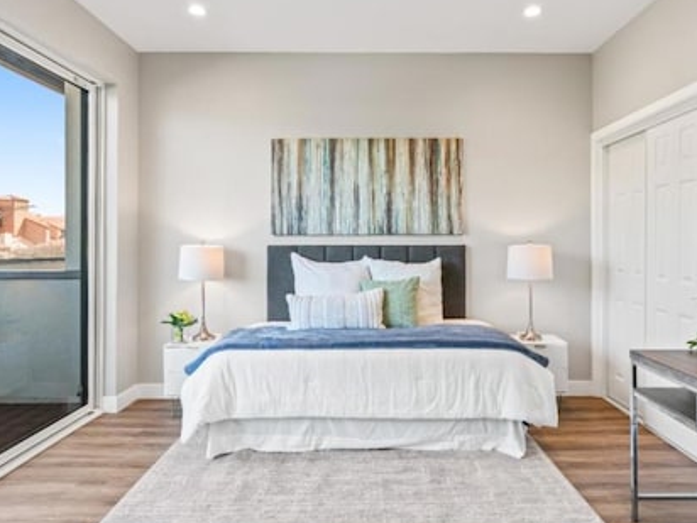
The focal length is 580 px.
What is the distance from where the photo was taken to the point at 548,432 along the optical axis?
12.4 ft

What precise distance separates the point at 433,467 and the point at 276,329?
1496mm

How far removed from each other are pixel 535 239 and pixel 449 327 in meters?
1.33

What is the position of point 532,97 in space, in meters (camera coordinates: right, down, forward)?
(1.53, -1.37, 4.72)

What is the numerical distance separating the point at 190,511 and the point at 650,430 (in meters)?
2.97

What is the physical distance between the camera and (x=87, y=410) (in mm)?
4317

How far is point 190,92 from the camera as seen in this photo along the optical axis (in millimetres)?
4808

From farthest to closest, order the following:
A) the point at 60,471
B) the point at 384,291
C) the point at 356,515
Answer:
the point at 384,291 > the point at 60,471 > the point at 356,515

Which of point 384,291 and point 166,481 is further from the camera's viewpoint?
point 384,291

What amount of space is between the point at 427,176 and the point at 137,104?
2465mm

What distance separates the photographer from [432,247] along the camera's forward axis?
470cm

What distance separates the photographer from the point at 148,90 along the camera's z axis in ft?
15.8

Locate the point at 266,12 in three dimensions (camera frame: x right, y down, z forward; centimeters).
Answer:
(-55, -169, 393)

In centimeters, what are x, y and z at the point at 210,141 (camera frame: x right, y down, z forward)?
(-114, -100, 482)

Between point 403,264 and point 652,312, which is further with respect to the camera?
point 403,264

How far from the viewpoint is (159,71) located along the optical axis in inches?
190

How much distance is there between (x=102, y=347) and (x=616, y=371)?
397 centimetres

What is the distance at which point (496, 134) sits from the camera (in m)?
4.75

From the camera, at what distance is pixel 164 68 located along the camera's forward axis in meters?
4.81

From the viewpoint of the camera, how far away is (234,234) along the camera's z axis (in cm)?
483

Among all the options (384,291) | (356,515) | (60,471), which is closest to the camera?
(356,515)

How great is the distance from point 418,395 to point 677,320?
1.70 metres
